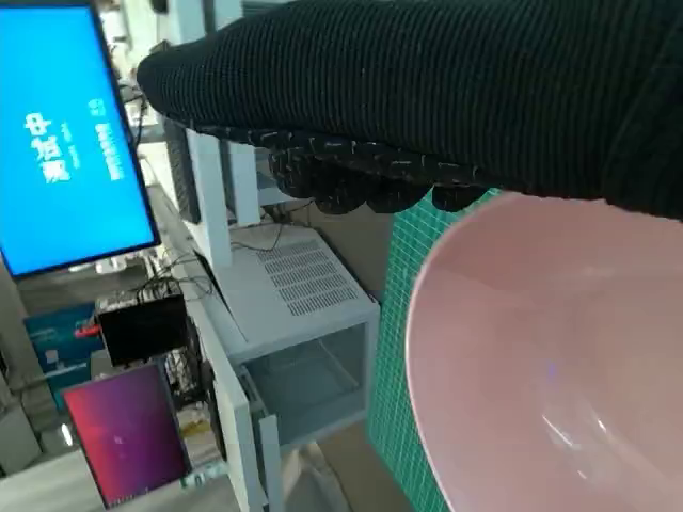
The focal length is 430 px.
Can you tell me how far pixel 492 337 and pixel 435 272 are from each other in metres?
0.045

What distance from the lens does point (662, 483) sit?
0.162 m

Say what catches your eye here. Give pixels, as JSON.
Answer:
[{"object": "blue screen", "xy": [64, 140]}]

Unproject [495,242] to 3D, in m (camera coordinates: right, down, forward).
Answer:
(0.059, -0.004, 0.162)

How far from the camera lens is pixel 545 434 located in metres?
0.194

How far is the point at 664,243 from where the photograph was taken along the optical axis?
0.136m

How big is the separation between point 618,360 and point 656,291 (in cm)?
3.6

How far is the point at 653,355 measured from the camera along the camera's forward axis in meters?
0.161

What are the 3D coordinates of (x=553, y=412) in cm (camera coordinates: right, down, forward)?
(9.7, 7.2, 19.5)

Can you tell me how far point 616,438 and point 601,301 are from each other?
61 mm

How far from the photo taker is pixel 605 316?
0.170 meters

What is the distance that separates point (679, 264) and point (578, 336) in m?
0.054

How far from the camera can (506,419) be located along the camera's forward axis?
0.197 meters

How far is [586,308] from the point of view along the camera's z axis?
174mm

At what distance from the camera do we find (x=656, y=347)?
15.9 cm
